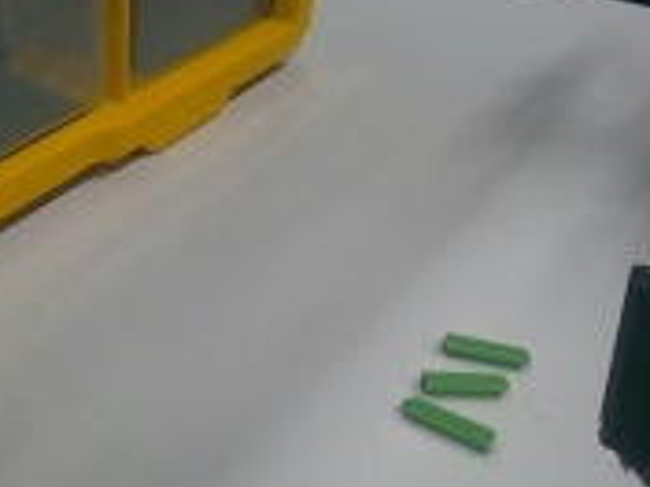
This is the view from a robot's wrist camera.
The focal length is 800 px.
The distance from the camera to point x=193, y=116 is 34.1 cm.
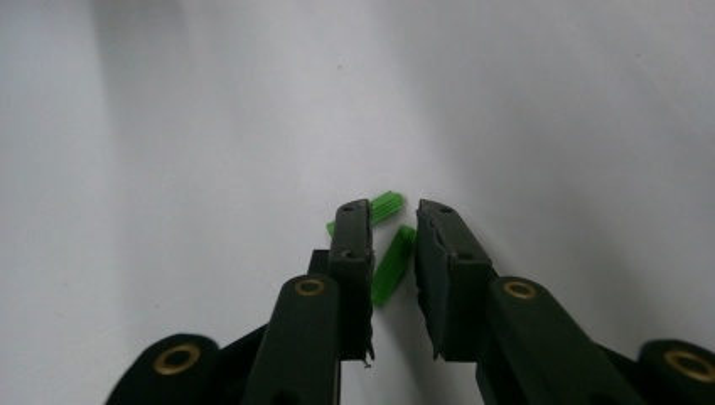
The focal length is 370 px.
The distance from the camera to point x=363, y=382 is 10.4 cm.
